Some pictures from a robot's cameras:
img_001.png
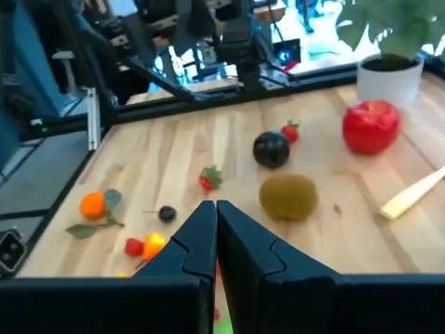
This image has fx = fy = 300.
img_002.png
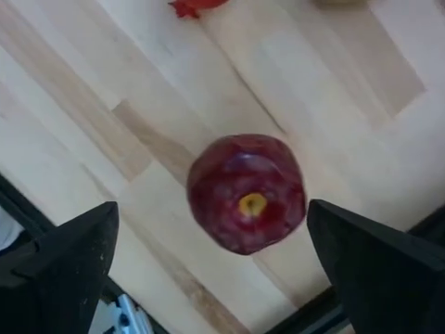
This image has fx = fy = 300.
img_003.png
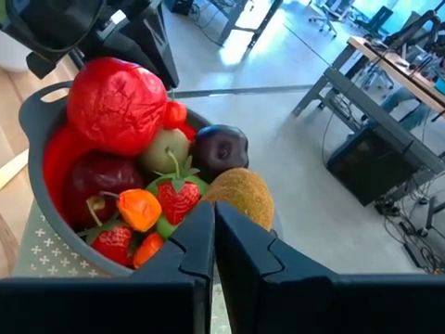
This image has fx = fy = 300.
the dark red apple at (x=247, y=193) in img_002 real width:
6.1 cm
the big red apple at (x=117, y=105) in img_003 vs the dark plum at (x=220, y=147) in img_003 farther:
the dark plum
